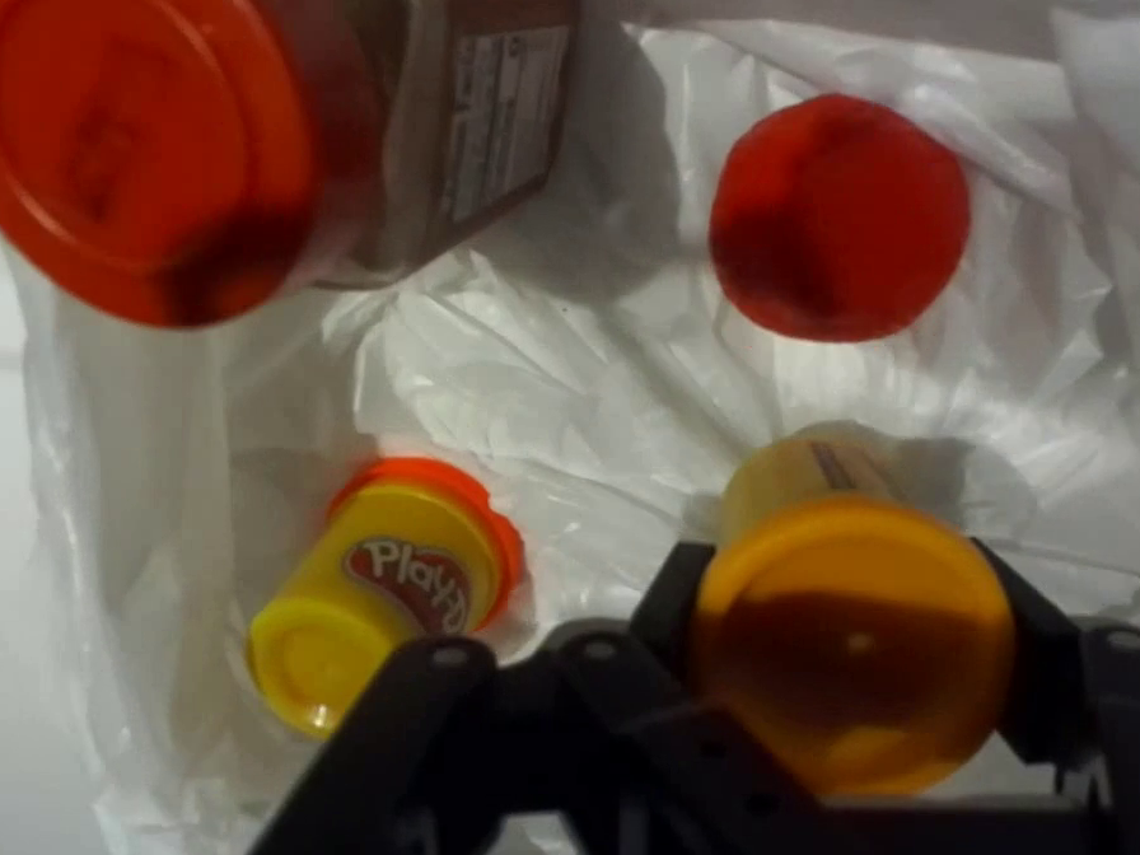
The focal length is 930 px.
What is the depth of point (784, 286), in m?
0.16
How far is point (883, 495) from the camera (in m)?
0.14
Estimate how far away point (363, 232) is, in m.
0.11
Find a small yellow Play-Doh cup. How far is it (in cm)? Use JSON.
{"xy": [402, 546], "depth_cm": 21.0}
